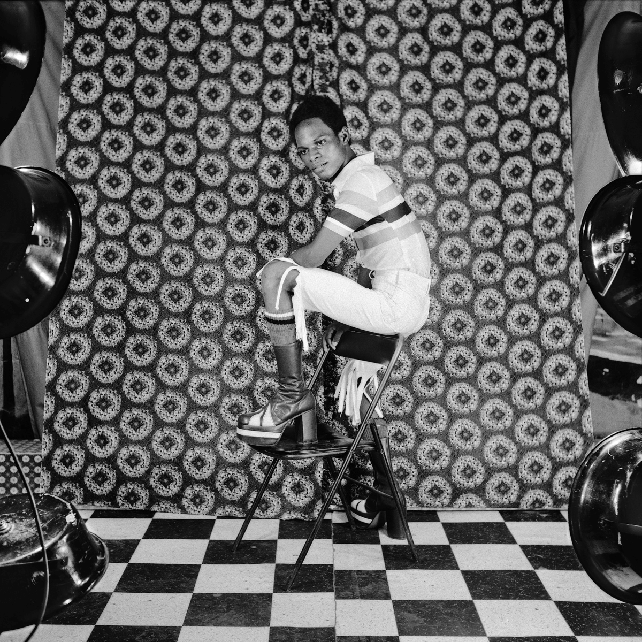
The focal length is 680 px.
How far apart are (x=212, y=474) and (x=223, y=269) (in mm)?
961

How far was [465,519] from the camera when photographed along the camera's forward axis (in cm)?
312

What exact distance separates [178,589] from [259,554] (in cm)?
39

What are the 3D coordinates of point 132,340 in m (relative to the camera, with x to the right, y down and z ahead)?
(-0.88, 0.09, 3.20)

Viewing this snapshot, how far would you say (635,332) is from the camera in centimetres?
162

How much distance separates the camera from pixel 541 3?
10.3ft

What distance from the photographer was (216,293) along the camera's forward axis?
3156 millimetres

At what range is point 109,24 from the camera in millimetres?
3182

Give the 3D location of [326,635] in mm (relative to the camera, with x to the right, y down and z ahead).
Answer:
(16, 1007, 2178)

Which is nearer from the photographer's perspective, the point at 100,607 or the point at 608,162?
the point at 100,607

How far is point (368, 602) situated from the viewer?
238 cm

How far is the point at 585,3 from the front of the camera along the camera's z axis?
333 centimetres

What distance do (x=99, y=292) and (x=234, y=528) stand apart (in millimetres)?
1256

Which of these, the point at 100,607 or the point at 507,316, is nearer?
the point at 100,607

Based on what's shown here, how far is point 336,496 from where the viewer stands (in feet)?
10.4

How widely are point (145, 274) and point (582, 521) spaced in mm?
2217

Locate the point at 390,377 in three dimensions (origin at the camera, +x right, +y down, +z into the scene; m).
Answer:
(0.33, 0.27, 3.22)

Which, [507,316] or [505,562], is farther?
[507,316]

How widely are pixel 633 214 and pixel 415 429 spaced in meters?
1.86

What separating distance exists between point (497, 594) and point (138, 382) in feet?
5.94

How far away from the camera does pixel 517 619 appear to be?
2271mm
